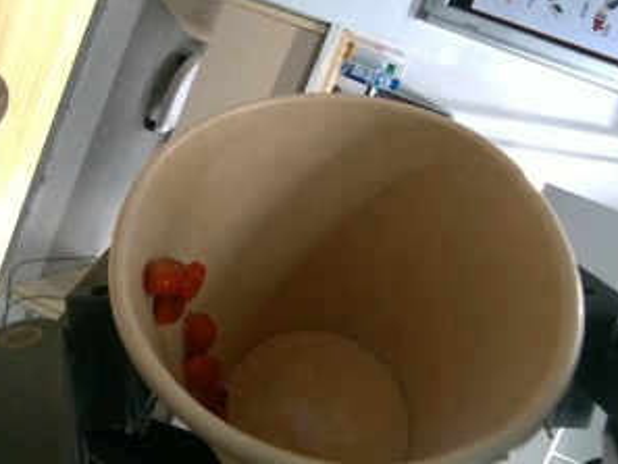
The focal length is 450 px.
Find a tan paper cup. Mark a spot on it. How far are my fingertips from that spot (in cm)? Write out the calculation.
Where the fingertips would meet: at (317, 240), depth ≈ 11.2 cm
Tan paper cup: at (369, 229), depth ≈ 12.3 cm
Ahead = object depth - fingertip depth = 12.3 - 11.2 = 1.1 cm
Right of the fingertips ≈ 1.5 cm
Down from the fingertips ≈ -0.2 cm
Distance = √(ahead² + right² + down²) = √(1.1² + 1.5² + (-0.2)²) = 1.9 cm
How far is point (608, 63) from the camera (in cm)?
129.6
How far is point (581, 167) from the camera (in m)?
1.765
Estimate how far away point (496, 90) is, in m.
1.387
